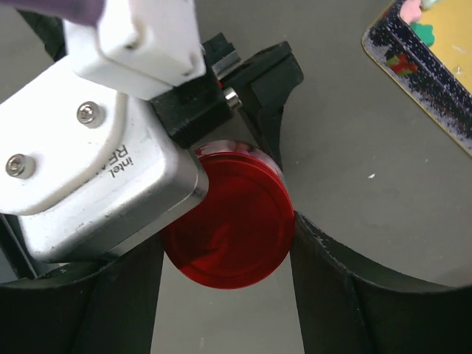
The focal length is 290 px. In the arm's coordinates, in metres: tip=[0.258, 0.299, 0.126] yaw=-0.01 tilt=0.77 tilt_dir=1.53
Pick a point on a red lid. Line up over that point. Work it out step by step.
Red lid: pixel (228, 243)
Where the gripper would land: (228, 218)
Error right in the picture ≈ 0.000 m
Error up in the picture ≈ -0.007 m
Picture right, in the arm's axes = (cos(yaw), sin(yaw)) = (cos(-0.01), sin(-0.01)) = (1.000, -0.010)
Picture up, in the arm's axes = (-sin(yaw), cos(yaw)) = (0.010, 1.000)
Move = error right * picture right + error up * picture up = 0.000 * (1.000, -0.010) + (-0.007) * (0.010, 1.000) = (0.000, -0.007) m
Target = tip + move = (0.258, 0.299) + (0.000, -0.007) = (0.258, 0.292) m
Length of the move = sqrt(0.000^2 + (-0.007)^2) = 0.007 m
Lined up to begin with (within 0.02 m)? 0.007 < 0.02, so yes
